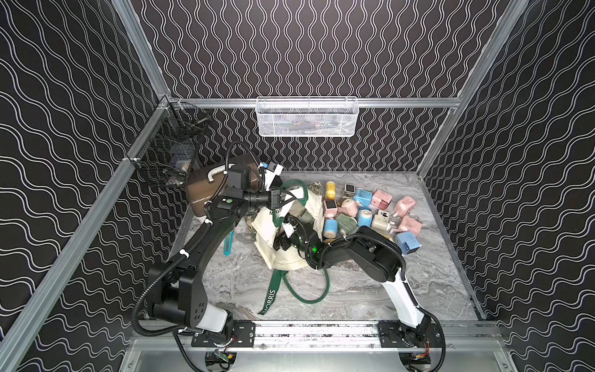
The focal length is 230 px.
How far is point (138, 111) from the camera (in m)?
0.793
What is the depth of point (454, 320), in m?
0.790
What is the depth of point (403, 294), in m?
0.602
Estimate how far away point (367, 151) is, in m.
1.170
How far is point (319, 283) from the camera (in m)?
0.867
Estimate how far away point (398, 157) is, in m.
1.195
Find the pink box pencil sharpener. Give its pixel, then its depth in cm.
(380, 199), 105.5 cm
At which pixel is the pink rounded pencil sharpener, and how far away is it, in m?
(403, 206), 1.005 m
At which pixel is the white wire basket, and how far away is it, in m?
(313, 114), 0.610 m
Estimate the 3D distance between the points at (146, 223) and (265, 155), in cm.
60.3
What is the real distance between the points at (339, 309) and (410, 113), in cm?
85.8
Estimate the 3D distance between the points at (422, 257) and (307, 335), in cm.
54.3
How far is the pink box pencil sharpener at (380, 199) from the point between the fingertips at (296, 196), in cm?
48.2
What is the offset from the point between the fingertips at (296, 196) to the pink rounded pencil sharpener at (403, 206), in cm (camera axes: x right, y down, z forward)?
46.2, 4.4, 24.5
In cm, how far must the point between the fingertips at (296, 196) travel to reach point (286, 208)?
5.1
